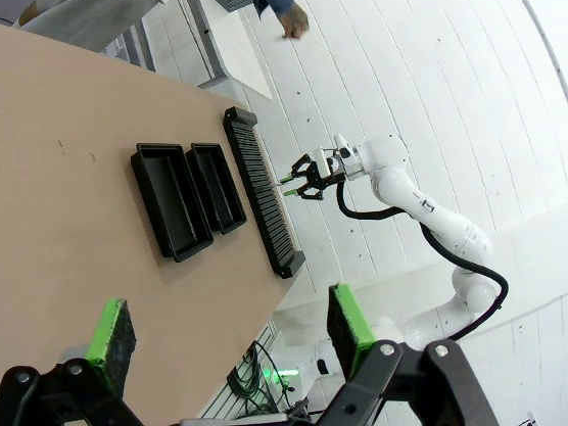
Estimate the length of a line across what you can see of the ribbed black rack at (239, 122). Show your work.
True size ≈ 47.8 cm
Edge pixels: (234, 107), (292, 275)
Size in the image = √((292 − 234)² + (275 − 107)²) = 178 px
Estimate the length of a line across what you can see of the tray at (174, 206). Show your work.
True size ≈ 19.0 cm
Edge pixels: (152, 144), (191, 256)
Size in the image = √((191 − 152)² + (256 − 144)²) = 119 px
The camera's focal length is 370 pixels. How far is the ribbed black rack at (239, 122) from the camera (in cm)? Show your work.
Depth = focal length × true size / size in the image = 370 × 47.8 / 178 = 99.4 cm
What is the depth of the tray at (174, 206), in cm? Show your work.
Depth = focal length × true size / size in the image = 370 × 19.0 / 119 = 59.1 cm
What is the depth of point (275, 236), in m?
0.991
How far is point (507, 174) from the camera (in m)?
1.686
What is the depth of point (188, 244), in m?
0.626
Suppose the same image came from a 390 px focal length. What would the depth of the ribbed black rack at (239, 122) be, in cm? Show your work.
Depth = focal length × true size / size in the image = 390 × 47.8 / 178 = 104.7 cm
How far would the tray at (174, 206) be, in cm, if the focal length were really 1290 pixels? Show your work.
Depth = focal length × true size / size in the image = 1290 × 19.0 / 119 = 206.0 cm
